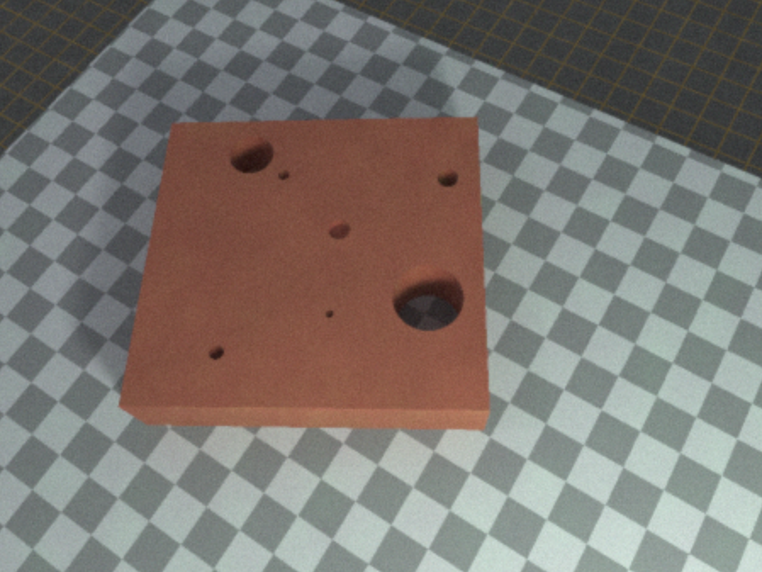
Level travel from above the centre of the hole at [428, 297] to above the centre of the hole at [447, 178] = 3.3 inches
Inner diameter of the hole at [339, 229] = 0.5 inches
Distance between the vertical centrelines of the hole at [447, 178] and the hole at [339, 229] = 3.0 inches
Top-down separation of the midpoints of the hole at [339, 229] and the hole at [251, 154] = 3.3 inches
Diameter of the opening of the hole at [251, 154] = 1.2 inches
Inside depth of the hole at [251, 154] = 1.4 inches
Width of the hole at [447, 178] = 0.5 inches
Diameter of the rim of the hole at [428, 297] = 1.7 inches
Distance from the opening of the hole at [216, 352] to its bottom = 0.4 inches
